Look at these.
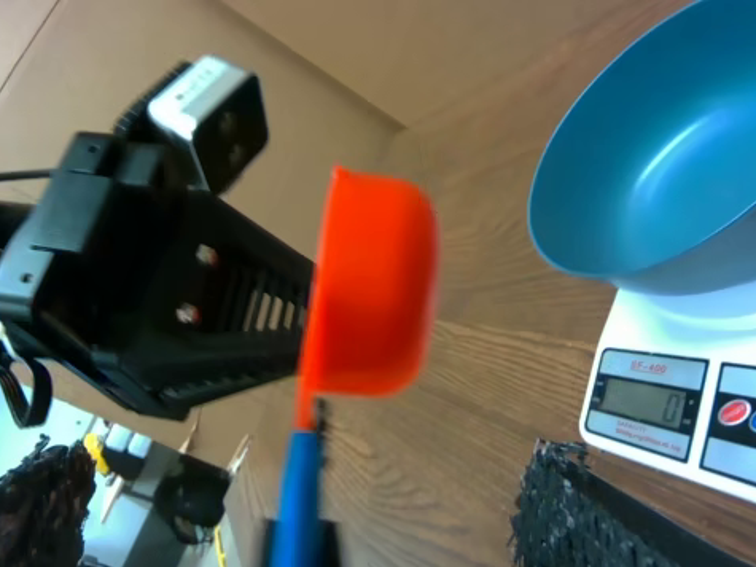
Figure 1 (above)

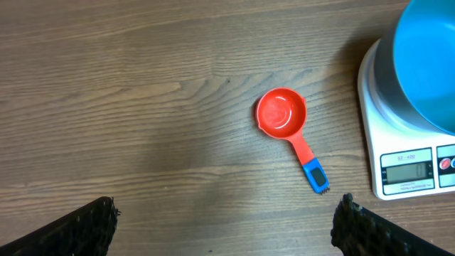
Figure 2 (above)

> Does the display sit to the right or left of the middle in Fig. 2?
right
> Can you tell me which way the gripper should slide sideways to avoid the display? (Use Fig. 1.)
left
